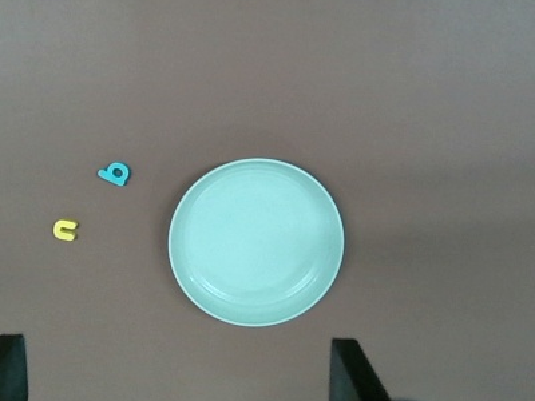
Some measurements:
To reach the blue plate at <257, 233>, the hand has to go right.
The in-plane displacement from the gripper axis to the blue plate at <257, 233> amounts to 6 centimetres to the right and 7 centimetres down.
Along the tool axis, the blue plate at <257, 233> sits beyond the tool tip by 43 centimetres.
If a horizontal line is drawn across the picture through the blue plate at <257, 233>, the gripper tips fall below it.
